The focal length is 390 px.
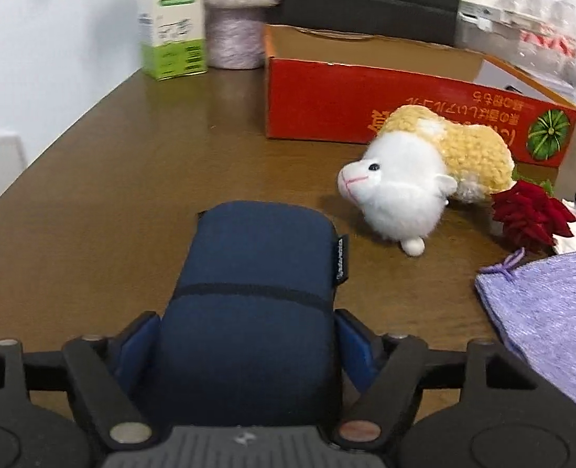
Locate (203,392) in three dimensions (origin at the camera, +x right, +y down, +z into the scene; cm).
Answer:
(-2.5, 4.8, 10.9)

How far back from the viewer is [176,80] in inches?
18.50

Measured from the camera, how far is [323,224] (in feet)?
0.579

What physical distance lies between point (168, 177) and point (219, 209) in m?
0.109

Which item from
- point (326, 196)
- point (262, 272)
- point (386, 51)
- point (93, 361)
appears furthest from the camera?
point (386, 51)

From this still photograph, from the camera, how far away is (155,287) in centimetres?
18.5

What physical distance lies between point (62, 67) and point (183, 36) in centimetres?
33.1

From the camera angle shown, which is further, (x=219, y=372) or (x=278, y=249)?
(x=278, y=249)

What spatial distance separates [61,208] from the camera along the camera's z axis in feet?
0.757

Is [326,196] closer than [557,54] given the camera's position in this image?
Yes

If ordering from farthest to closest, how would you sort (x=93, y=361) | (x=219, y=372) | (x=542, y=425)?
1. (x=219, y=372)
2. (x=93, y=361)
3. (x=542, y=425)

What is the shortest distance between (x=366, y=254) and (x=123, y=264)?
0.434 feet

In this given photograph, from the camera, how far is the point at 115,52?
59.5 cm

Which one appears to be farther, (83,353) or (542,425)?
(83,353)

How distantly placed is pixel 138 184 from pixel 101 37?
0.498 meters

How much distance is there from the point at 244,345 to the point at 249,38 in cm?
48.7

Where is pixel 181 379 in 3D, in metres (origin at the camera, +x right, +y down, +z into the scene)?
(-0.032, 0.045, 0.112)

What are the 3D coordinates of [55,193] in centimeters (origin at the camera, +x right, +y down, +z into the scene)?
(-16.6, -2.8, 24.5)

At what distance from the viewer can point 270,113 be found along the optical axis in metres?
0.312

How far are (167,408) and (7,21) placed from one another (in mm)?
801

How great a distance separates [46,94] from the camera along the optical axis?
2.073ft

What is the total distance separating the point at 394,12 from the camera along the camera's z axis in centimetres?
46.7

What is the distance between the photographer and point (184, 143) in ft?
1.036
